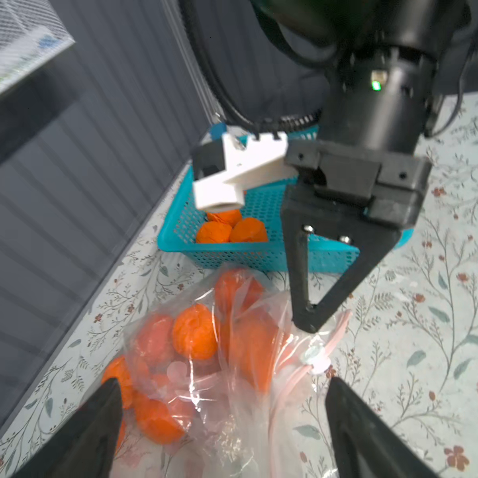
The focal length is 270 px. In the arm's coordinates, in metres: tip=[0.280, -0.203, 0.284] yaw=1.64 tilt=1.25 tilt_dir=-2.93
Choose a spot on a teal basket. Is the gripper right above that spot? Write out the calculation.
Teal basket: pixel (228, 251)
Where the gripper would land: (324, 467)
Gap right in the picture ~ -0.062 m
Gap up in the picture ~ 0.215 m
Picture right, in the arm's axes = (cos(yaw), sin(yaw)) = (cos(1.64), sin(1.64)) = (-0.069, 0.998)
Picture up, in the arm's axes = (-sin(yaw), cos(yaw)) = (-0.998, -0.069)
Move = gap right * picture right + gap up * picture up = -0.062 * (-0.069, 0.998) + 0.215 * (-0.998, -0.069) = (-0.210, -0.077) m
New position = tip + move = (0.280, -0.203) + (-0.210, -0.077) = (0.070, -0.280) m
Length of the move = sqrt((-0.210)**2 + (-0.077)**2) = 0.224 m
Lined up (within 0.02 m)? 0.224 >= 0.02, so no
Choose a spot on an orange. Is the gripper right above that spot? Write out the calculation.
Orange: pixel (249, 231)
Where the gripper would land: (324, 467)
Gap right in the picture ~ -0.037 m
Gap up in the picture ~ 0.270 m
Picture right, in the arm's axes = (cos(yaw), sin(yaw)) = (cos(1.64), sin(1.64)) = (-0.069, 0.998)
Picture up, in the arm's axes = (-sin(yaw), cos(yaw)) = (-0.998, -0.069)
Move = gap right * picture right + gap up * picture up = -0.037 * (-0.069, 0.998) + 0.270 * (-0.998, -0.069) = (-0.267, -0.056) m
New position = tip + move = (0.280, -0.203) + (-0.267, -0.056) = (0.013, -0.259) m
Length of the move = sqrt((-0.267)**2 + (-0.056)**2) = 0.273 m
Lined up (within 0.02 m)? 0.273 >= 0.02, so no
